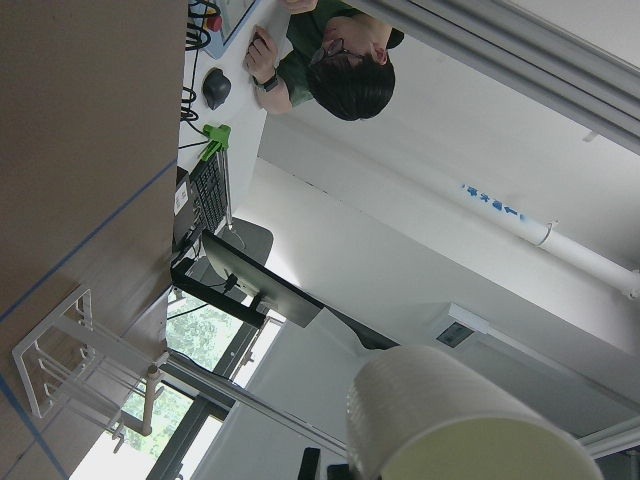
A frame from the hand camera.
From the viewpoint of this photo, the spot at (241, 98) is 1.24 m away.
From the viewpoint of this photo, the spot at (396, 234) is 2.41 m away.
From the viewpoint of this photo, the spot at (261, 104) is 1.38 m away.
